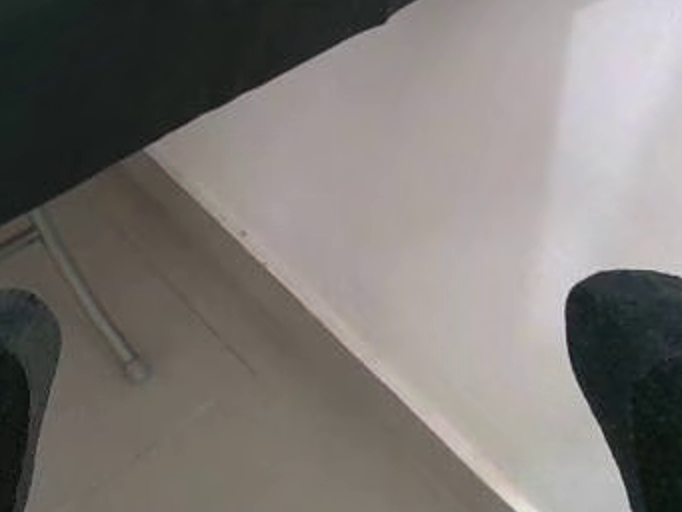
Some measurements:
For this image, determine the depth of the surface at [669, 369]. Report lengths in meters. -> Roughly 0.08 m.
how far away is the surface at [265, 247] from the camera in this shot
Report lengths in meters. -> The depth is 0.96 m.
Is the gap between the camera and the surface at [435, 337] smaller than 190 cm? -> yep
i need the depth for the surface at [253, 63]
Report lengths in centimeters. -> Looks like 37 cm.
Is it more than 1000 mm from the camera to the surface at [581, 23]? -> nope
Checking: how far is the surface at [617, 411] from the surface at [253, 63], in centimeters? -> Around 31 cm, point to point.
